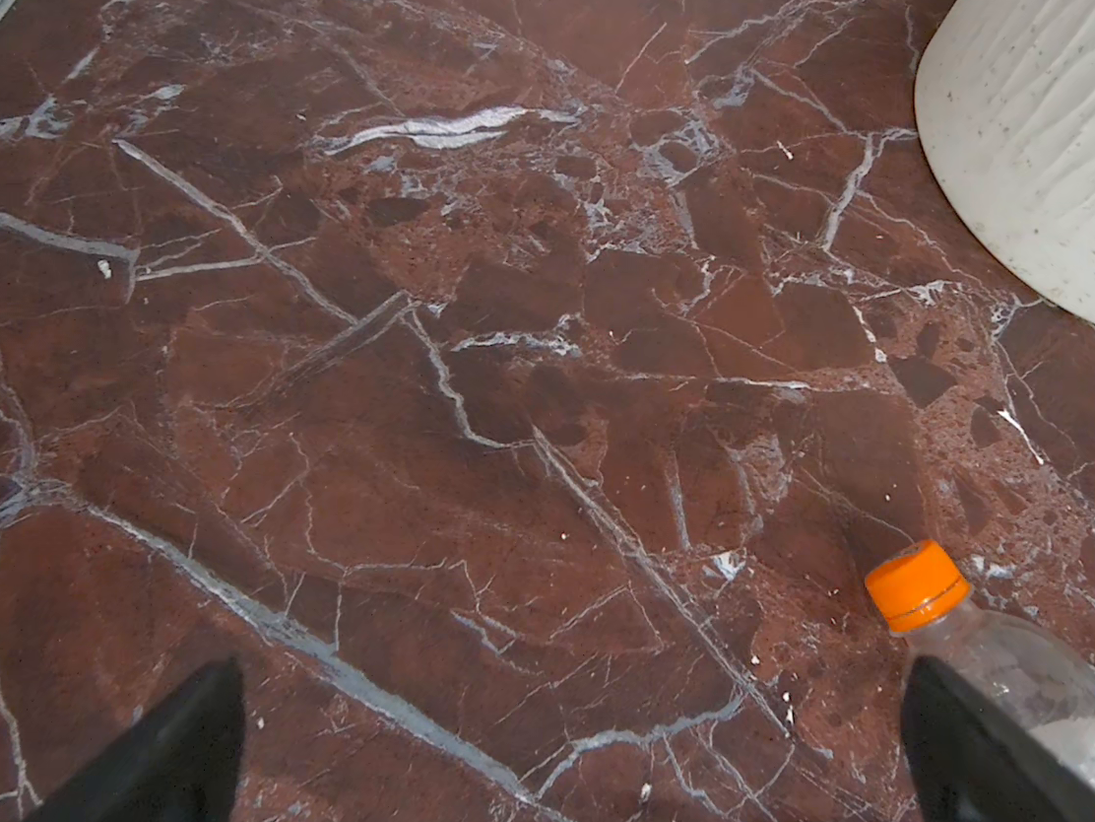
### Any idea how wide the orange cap is? Give it in inches. Round it.
1 in

### At what distance from the camera does the orange cap appear? Give it in inches. Round it.
9 in

### Need depth of the orange-capped bottle from the camera. Give it in inches. Round it.
8 in

